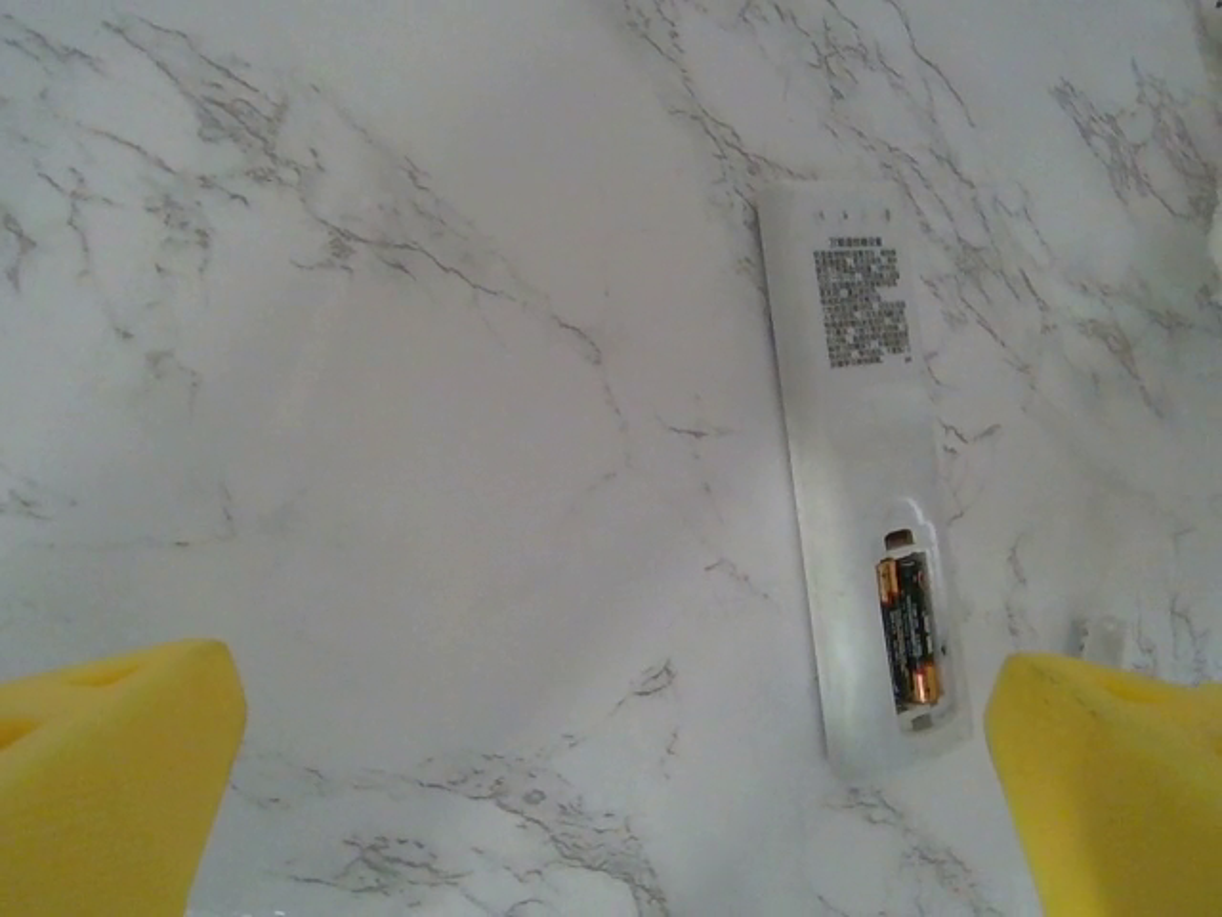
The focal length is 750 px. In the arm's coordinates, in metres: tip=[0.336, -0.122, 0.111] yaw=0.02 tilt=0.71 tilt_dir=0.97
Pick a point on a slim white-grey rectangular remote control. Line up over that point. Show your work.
Slim white-grey rectangular remote control: pixel (860, 478)
Going straight down, the gripper lands at: (437, 590)
Offset right in the image ≈ 0.118 m
Offset up in the image ≈ 0.029 m
Image right, in the arm's axes = (cos(yaw), sin(yaw)) = (cos(0.02), sin(0.02)) = (1.000, 0.020)
Image up, in the arm's axes = (-sin(yaw), cos(yaw)) = (-0.020, 1.000)
Move = offset right · image right + offset up · image up = 0.118 · (1.000, 0.020) + 0.029 · (-0.020, 1.000) = (0.117, 0.031) m
Target = tip + move = (0.336, -0.122) + (0.117, 0.031) = (0.453, -0.091) m
Length of the move = √(0.117² + 0.031²) = 0.121 m
Lined up before the move (within 0.02 m)? 0.121 ≥ 0.02, so no
